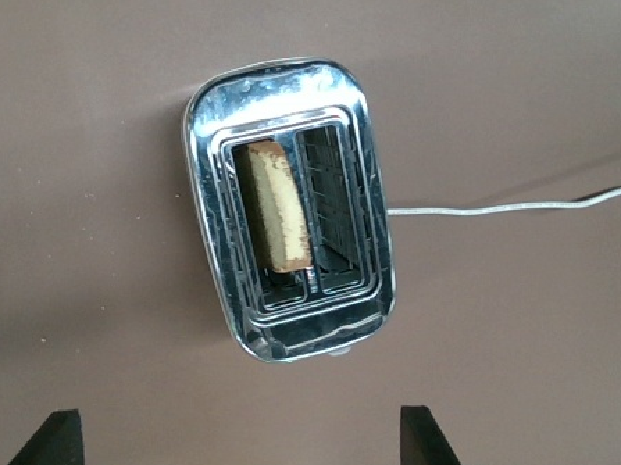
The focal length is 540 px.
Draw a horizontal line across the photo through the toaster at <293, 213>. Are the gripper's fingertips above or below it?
Below.
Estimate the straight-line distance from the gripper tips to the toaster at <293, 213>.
Approximately 9.5 in.
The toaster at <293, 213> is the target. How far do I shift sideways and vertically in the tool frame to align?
Right by 1.0 in; up by 1.5 in.
